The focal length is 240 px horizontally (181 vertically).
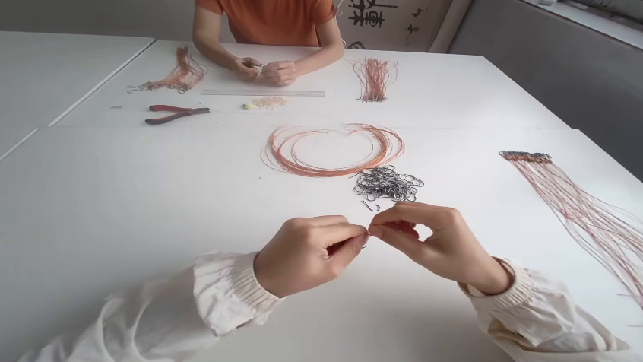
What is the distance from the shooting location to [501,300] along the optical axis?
194mm

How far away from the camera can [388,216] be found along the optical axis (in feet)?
0.752

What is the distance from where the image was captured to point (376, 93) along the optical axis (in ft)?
2.144

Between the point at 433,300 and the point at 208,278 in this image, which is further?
the point at 433,300

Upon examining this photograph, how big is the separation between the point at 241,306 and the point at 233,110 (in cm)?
54.3

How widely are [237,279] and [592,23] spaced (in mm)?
1314

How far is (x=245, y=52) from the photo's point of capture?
87.2 cm

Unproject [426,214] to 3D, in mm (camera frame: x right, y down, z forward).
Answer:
(94, 40, 203)

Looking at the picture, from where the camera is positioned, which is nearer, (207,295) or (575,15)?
(207,295)

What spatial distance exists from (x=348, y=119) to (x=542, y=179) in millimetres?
460

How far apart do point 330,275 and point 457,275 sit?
0.110 meters

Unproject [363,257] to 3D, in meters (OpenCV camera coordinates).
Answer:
(0.061, 0.142, 0.336)

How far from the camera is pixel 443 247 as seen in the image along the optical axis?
0.199 m

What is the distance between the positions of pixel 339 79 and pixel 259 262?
69.8 cm

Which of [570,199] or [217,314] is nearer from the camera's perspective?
[217,314]

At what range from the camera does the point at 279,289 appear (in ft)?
0.702

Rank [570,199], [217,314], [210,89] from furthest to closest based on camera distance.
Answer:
[210,89]
[570,199]
[217,314]

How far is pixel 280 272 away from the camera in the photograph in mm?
207

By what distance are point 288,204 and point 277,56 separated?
75.6 centimetres

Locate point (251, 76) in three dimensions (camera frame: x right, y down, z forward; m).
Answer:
(-0.176, -0.357, 0.638)

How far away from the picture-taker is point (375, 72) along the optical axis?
737 mm

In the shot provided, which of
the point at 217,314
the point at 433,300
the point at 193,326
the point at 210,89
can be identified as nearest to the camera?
the point at 217,314

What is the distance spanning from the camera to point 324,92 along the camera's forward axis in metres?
0.652
